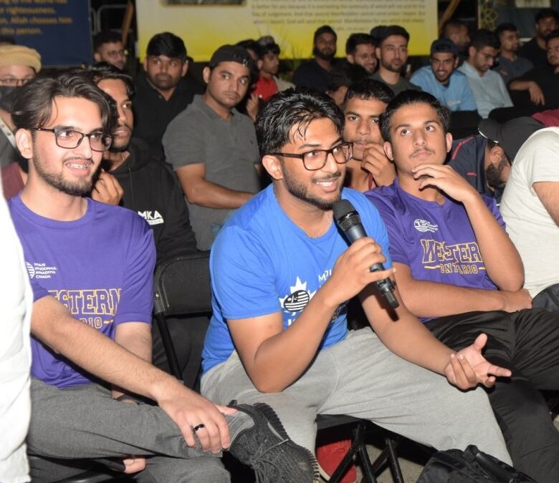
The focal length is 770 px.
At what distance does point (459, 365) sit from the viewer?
8.02ft

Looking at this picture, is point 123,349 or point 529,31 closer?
point 123,349

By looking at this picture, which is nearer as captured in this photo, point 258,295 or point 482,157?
point 258,295

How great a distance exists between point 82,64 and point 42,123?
4.73 m

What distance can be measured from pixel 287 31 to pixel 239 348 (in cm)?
641

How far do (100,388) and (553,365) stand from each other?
5.51ft

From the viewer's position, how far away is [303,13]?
27.3ft

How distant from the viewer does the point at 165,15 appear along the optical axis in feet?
24.6

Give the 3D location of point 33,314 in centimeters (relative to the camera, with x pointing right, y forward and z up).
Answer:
(-72, 226, -21)

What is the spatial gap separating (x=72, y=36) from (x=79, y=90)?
475 centimetres

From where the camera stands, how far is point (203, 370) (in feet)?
9.20

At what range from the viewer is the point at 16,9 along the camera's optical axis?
6.84 metres

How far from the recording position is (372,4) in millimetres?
8625

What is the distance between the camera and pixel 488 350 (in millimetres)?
2779

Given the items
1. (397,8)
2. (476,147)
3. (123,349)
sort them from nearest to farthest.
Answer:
1. (123,349)
2. (476,147)
3. (397,8)

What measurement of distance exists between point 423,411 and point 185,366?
1.26 m

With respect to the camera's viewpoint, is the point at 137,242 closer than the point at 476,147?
Yes

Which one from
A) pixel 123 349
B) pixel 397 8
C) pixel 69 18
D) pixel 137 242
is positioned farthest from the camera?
pixel 397 8

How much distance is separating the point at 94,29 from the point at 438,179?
5896 millimetres

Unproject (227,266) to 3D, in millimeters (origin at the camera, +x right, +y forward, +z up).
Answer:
(-166, 2455, -80)

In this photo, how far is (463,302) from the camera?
2.92 metres

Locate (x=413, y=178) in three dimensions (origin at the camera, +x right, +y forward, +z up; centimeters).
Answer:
(56, 320, 26)

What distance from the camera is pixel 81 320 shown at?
2459 mm
